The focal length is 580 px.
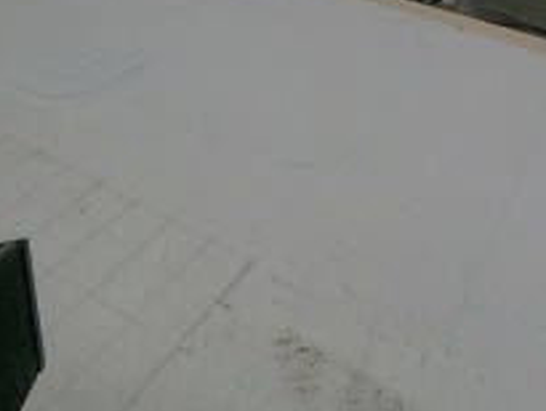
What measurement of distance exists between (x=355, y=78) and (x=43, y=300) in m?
0.215

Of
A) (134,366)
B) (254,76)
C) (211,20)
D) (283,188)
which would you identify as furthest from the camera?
(211,20)

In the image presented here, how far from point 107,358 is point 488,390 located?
124 millimetres

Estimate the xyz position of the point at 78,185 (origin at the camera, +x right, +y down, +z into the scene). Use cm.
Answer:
(-8.4, -0.8, 24.5)

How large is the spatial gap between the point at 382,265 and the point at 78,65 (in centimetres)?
20.4

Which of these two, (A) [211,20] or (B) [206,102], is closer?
(B) [206,102]

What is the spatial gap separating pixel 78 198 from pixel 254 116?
10.2cm

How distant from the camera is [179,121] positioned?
0.287 metres

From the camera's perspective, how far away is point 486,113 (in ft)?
1.048

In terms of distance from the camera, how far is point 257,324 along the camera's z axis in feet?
0.654

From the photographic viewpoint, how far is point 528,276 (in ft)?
0.752

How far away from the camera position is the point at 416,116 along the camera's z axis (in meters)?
0.310

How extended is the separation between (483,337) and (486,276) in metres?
0.031

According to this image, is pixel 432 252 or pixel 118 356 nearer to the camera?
pixel 118 356

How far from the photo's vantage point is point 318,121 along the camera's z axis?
298 mm

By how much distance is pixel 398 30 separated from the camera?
38.9 cm

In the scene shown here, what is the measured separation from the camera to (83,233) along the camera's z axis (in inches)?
8.81

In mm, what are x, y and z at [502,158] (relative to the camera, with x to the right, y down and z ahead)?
(110, -22, 288)

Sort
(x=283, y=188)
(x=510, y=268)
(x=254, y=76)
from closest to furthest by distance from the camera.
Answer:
(x=510, y=268)
(x=283, y=188)
(x=254, y=76)

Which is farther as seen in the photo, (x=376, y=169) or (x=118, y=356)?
(x=376, y=169)

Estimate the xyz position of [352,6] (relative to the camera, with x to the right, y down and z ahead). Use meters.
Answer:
(0.054, -0.136, 0.410)

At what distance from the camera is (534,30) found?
202.6 centimetres
